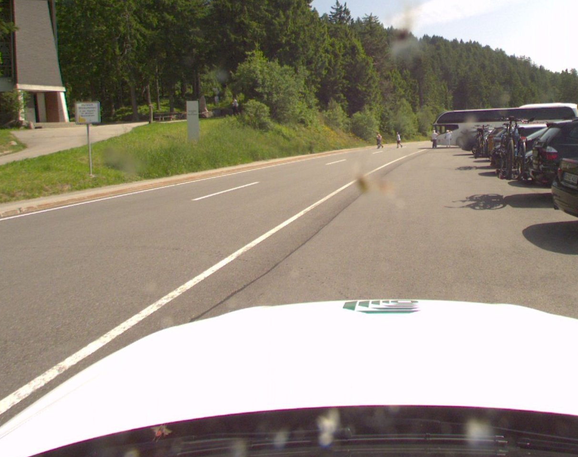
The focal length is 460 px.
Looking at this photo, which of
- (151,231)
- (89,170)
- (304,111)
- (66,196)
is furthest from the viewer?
(304,111)

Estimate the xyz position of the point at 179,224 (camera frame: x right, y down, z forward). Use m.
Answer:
(-1.84, -0.11, 8.71)

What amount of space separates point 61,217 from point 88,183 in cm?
762

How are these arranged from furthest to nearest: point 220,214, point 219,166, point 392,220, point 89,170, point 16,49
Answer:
point 16,49
point 219,166
point 89,170
point 220,214
point 392,220

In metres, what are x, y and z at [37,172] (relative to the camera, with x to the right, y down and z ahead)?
(-8.37, -2.06, 17.52)

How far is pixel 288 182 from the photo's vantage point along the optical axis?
15024 mm

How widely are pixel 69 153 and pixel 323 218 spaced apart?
16590 millimetres

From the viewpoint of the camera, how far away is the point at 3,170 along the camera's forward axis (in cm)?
1801

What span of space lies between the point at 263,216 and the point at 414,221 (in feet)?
9.53

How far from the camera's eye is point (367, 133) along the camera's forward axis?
60.1 metres

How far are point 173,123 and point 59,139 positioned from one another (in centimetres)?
1119

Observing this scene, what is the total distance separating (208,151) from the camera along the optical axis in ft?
85.8

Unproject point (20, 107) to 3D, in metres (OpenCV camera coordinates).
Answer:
(-18.65, -8.65, 35.63)

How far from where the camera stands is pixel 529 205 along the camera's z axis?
7.85m

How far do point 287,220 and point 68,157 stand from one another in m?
15.7

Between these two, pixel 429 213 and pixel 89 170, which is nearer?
pixel 429 213

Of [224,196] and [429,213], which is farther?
[224,196]

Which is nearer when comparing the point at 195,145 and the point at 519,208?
the point at 519,208

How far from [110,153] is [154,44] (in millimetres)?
35524

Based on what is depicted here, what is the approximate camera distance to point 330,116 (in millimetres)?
54256

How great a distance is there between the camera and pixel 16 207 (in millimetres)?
12755

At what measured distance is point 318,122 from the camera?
168ft

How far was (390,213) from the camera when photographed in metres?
8.19
